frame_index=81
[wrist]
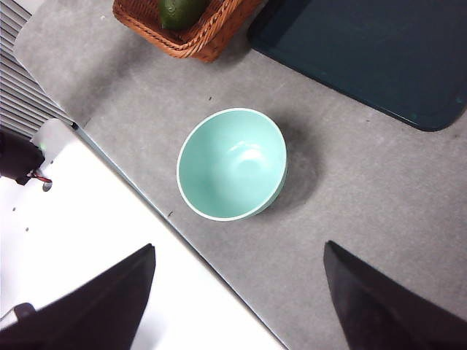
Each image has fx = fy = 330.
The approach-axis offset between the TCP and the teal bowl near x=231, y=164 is 258 millimetres.
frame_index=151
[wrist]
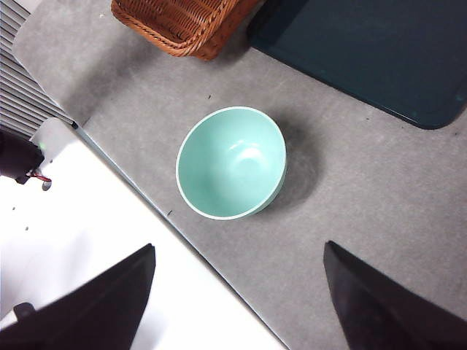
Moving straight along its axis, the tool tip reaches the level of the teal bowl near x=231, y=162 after 258 millimetres.
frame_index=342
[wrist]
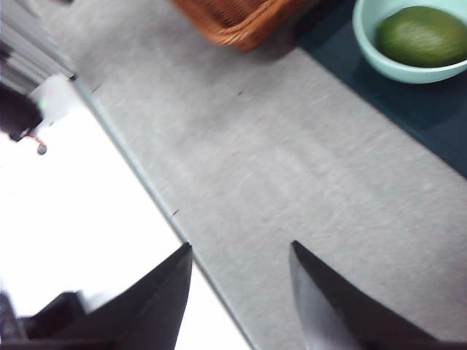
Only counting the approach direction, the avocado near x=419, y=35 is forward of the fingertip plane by 205 millimetres.
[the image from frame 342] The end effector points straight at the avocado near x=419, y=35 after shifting 156 millimetres right and 81 millimetres up.
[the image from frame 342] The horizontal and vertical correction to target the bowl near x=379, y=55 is 123 millimetres right and 65 millimetres up.
